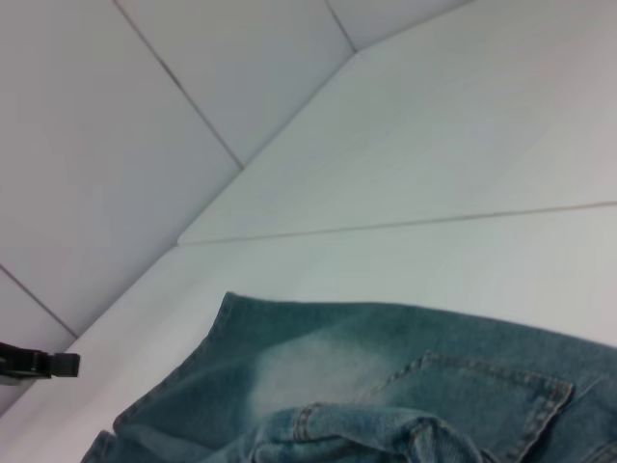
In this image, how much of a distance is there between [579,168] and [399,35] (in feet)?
2.400

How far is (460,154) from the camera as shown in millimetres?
595

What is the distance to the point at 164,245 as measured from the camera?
925 mm

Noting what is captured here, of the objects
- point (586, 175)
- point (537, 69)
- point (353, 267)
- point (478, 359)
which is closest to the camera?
point (478, 359)

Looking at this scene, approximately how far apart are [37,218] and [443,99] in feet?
1.861

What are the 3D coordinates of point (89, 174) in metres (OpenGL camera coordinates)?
(-0.325, 0.085, -0.849)

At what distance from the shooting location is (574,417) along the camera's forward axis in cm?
28.8

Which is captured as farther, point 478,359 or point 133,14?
point 133,14

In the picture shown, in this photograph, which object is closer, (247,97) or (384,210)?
(384,210)

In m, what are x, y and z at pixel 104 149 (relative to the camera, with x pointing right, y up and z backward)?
(-0.307, 0.122, -0.861)

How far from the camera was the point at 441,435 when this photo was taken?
30.5 cm

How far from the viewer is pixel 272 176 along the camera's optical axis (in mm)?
908

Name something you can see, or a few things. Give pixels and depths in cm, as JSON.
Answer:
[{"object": "shorts", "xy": [367, 395], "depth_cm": 38.4}]

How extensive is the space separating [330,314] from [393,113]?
1.351 feet

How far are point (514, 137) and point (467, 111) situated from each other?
12.4 cm

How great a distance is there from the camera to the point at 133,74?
886 millimetres

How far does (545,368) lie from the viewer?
0.321 metres

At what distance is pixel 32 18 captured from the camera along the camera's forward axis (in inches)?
31.34
